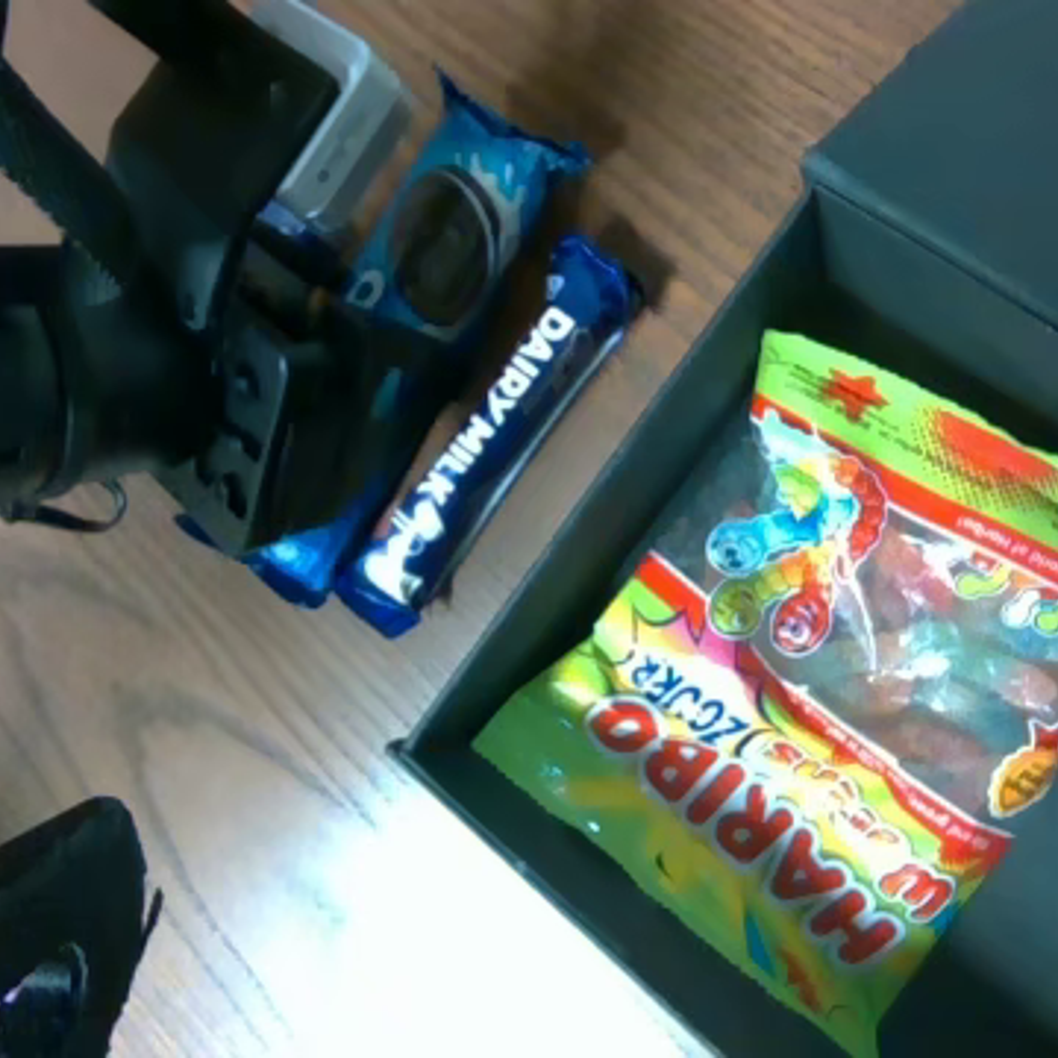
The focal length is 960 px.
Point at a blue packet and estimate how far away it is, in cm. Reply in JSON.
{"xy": [395, 577], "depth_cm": 31.4}
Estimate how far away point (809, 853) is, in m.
0.276
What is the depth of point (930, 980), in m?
0.278
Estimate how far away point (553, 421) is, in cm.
32.2
